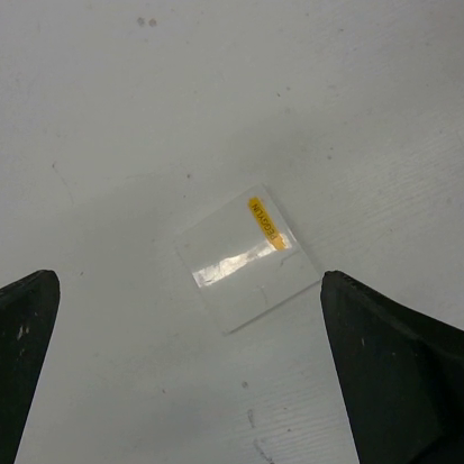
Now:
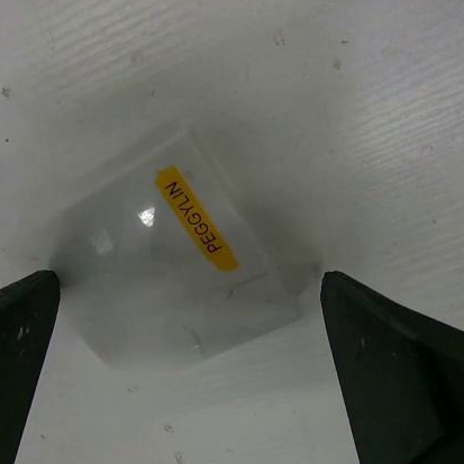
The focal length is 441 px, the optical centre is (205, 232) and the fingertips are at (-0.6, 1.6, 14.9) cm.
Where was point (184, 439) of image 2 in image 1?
[255, 396]
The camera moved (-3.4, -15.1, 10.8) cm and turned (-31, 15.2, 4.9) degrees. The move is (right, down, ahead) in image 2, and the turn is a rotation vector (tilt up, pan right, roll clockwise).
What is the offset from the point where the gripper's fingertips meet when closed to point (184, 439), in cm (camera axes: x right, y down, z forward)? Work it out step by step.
Match in image 1: (255, 396)
Lens distortion: small
Without the rotation = (255, 396) rotated by (31, -15.2, -4.9) degrees = (138, 149)
Disparity in y = 149 - 439 = -290 px
Pixels from centre = 149 - 232 = -83 px
Depth = (focal length * move down - pixels from centre * move ahead) / disparity = (441 * (-15.1) - (-83) * 10.8) / (-290) = (-6659.1 - (-896.4)) / (-290) = -5762.7 / (-290) = 19.9 cm
Right of the camera = (x - centre x) * depth / focal length = (184 - 205) * 19.9 / 441 = -0.9 cm
Down from the camera = (y - centre y) * depth / focal length = (439 - 232) * 19.9 / 441 = 9.3 cm
From the fingertips = (right, down, depth) - fingertips = (-0.9, 9.3, 19.9) - (-0.6, 1.6, 14.9) = (-0.3, 7.7, 5.0) cm
Between the fingers? no
